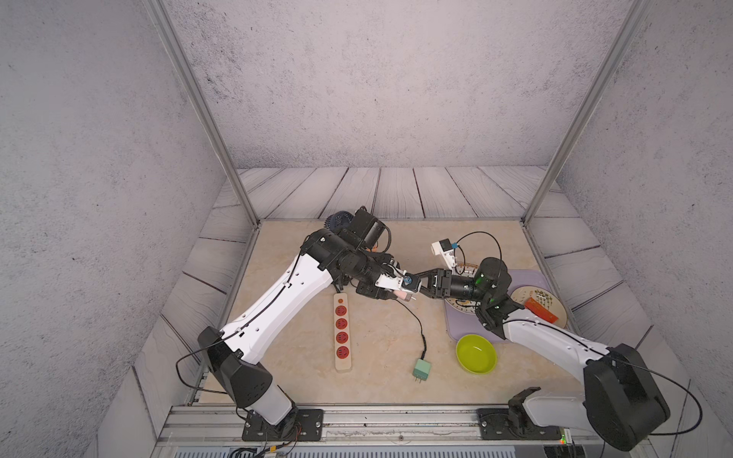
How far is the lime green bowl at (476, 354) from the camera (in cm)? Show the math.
Opposite edges: (460, 341), (492, 368)
Physical size ≈ 11.5 cm
Size in the image = √((492 − 460)² + (368 − 341)²) = 42 px
Focal length ≈ 290 px
Depth = focal length × physical size ÷ size in the image = 290 × 11.5 ÷ 42 = 79.4 cm
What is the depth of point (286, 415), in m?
0.635
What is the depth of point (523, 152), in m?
1.033
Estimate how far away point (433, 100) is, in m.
0.901
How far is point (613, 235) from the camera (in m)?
0.824
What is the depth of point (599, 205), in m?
0.875
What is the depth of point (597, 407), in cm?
43.3
